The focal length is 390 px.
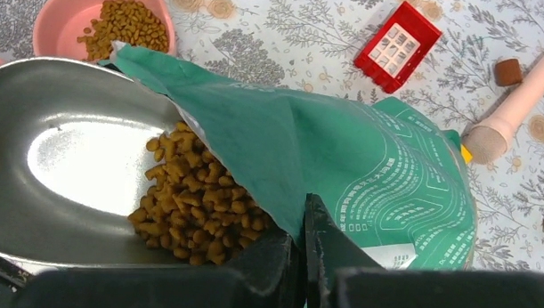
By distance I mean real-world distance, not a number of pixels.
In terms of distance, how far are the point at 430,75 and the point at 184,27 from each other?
1.032ft

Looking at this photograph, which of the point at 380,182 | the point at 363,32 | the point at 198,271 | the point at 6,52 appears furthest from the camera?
the point at 363,32

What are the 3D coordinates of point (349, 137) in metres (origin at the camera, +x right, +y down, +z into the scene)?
(0.032, -0.007, 0.156)

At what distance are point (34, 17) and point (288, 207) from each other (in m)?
0.444

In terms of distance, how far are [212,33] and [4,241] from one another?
13.78 inches

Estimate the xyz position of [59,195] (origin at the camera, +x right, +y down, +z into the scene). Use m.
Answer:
(-0.095, 0.019, 0.182)

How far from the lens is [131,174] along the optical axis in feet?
0.608

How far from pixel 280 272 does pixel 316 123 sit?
8.8cm

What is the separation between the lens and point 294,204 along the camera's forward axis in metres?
0.121

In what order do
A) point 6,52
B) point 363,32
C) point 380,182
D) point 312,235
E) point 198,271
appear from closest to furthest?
1. point 198,271
2. point 312,235
3. point 380,182
4. point 6,52
5. point 363,32

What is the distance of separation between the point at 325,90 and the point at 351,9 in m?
0.118

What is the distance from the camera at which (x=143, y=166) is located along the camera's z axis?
186mm

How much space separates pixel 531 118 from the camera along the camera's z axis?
0.502m

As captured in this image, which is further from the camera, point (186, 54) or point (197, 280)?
point (186, 54)

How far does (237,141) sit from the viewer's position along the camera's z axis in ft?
0.422

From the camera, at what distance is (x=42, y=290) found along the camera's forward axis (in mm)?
35

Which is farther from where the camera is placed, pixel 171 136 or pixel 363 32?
pixel 363 32

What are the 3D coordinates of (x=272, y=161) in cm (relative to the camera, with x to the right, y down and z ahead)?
(0.1, 0.3, 12.8)

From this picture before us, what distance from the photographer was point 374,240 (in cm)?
16.6

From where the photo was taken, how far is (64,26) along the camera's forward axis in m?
0.410

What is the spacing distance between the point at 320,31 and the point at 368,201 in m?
0.362

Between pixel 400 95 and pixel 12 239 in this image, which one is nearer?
pixel 12 239

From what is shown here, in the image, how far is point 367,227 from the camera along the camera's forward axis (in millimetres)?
166
